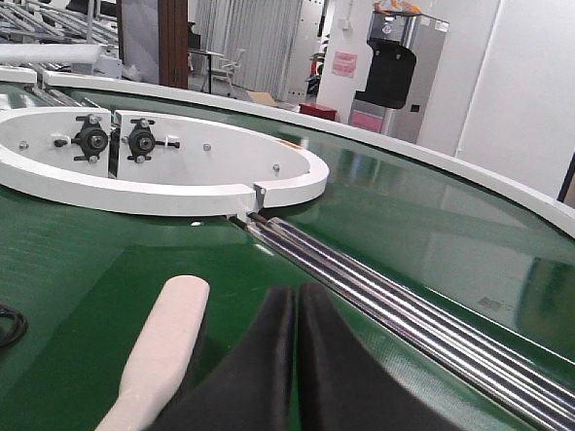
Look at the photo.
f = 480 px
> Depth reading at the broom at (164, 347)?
The distance from the camera to the broom at (164, 347) is 317 mm.
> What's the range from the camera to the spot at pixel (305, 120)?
The camera's distance to the spot at pixel (305, 120) comes out to 1683 mm.
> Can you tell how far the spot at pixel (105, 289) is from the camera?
In this image, the depth of the spot at pixel (105, 289) is roughly 474 mm.
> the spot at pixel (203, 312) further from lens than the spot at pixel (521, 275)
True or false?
false
